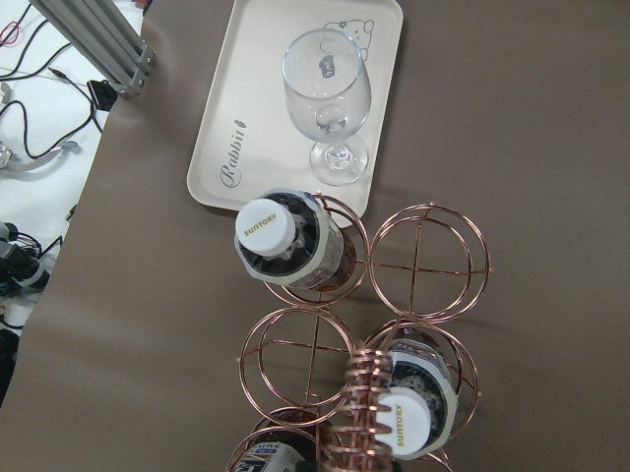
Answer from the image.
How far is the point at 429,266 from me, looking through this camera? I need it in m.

~0.518 m

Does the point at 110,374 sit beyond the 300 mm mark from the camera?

yes

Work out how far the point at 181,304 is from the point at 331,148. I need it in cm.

~25.6 cm

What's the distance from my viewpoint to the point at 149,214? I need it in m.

~0.567 m

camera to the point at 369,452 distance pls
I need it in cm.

~25.3 cm

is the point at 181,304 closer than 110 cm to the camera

yes

